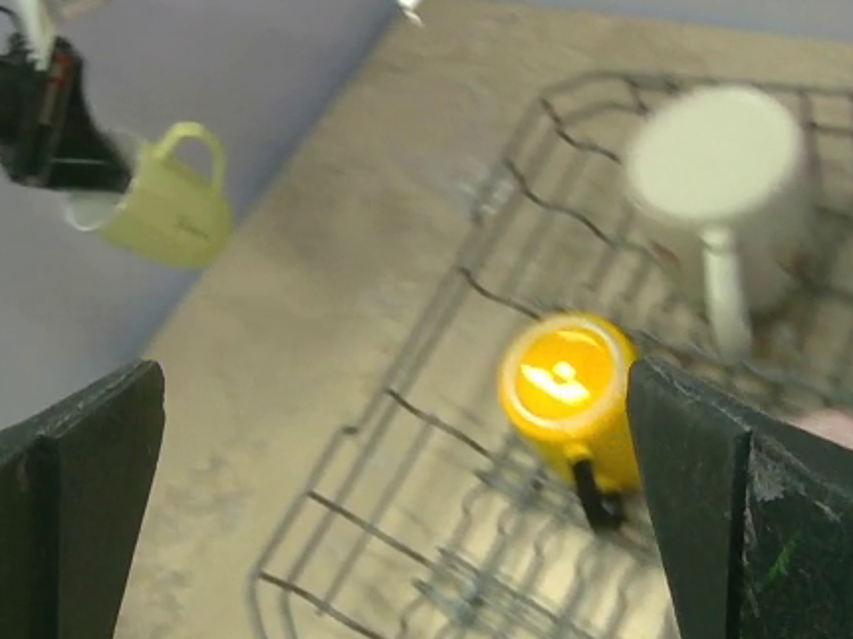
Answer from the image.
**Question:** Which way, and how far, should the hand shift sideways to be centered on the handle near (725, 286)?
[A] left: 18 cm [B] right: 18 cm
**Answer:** B

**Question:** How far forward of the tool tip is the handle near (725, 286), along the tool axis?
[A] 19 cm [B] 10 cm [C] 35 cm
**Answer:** A

